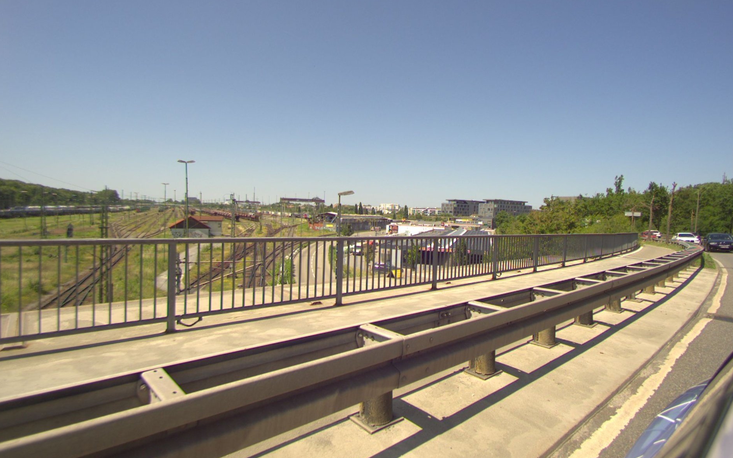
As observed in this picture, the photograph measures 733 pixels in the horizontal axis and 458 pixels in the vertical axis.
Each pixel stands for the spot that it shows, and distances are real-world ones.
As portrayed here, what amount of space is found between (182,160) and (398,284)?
2340 centimetres

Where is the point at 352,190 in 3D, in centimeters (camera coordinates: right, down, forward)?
(-72, -183, 1921)

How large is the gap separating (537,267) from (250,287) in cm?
4180

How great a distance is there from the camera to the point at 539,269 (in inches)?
426

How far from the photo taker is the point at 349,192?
1916 centimetres

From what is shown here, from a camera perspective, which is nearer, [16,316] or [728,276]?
[728,276]

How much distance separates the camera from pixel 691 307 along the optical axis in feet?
22.6

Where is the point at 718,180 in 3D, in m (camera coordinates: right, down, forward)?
(70.16, -9.34, 78.30)

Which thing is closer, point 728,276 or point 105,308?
point 728,276

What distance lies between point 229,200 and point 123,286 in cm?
1704

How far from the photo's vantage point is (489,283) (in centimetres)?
817

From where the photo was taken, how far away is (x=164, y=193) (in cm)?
6008

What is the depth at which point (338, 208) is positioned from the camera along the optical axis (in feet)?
62.3

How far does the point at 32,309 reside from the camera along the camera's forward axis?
34.8 m

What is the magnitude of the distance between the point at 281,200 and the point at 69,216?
79.1 feet

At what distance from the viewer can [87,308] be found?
3464 centimetres

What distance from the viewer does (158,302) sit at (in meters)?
38.3

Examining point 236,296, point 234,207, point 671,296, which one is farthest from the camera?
point 234,207

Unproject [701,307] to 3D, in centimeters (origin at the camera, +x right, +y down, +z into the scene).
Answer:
(590, 134, 693)

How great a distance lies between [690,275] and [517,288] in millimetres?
7049

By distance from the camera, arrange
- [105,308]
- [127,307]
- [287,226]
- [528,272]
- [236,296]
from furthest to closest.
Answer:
[287,226], [236,296], [127,307], [105,308], [528,272]

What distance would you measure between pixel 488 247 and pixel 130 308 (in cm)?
3744

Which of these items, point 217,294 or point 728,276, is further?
point 217,294
